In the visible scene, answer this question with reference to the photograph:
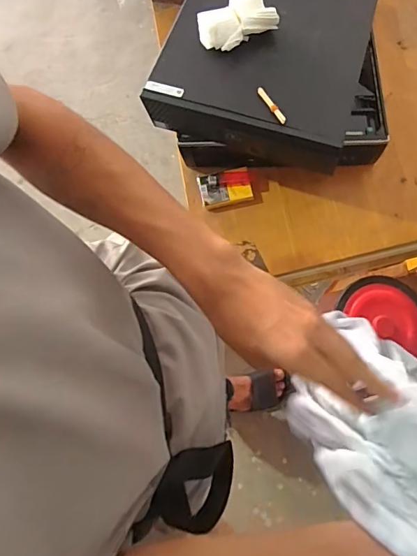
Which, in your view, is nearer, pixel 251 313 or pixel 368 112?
pixel 251 313

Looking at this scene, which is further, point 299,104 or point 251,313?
point 299,104

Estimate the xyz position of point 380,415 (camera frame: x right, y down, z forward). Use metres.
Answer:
(0.145, 0.102, 0.377)

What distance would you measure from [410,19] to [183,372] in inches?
30.97

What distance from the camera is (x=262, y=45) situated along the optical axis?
55.4cm

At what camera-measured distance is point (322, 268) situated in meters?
0.71

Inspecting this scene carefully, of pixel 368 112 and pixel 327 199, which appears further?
pixel 327 199

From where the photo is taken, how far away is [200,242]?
0.37 meters

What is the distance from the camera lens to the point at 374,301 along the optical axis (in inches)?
43.91

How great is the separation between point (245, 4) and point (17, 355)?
0.52m

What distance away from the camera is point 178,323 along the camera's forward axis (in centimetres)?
50.5

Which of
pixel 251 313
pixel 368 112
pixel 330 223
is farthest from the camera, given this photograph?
pixel 330 223

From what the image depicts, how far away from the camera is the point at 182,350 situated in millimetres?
495

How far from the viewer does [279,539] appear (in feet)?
1.29

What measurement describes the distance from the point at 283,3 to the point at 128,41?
51.88 inches

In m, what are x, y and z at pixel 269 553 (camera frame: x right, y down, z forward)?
(0.053, 0.190, 0.389)

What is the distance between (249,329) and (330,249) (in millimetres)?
390

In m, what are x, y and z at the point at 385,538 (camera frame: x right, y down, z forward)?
(0.136, 0.178, 0.366)

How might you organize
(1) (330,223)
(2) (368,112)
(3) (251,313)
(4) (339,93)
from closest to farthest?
(3) (251,313)
(4) (339,93)
(2) (368,112)
(1) (330,223)

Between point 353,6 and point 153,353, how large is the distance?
55.0 centimetres

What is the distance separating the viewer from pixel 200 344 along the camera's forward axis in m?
0.52

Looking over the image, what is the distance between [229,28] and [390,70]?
0.39 m

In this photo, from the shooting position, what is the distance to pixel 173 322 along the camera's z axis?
0.50m
